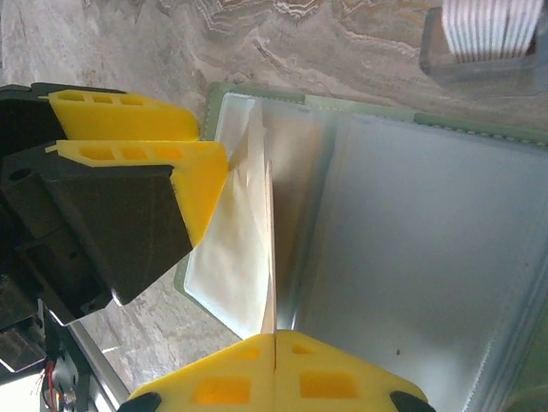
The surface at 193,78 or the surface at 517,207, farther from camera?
the surface at 193,78
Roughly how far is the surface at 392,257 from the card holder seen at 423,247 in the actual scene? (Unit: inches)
0.4 inches
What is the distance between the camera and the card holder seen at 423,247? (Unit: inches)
4.3 inches
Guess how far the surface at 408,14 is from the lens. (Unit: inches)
4.3 inches
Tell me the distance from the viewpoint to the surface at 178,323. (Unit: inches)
8.4 inches
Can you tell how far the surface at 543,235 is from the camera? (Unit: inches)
3.5 inches
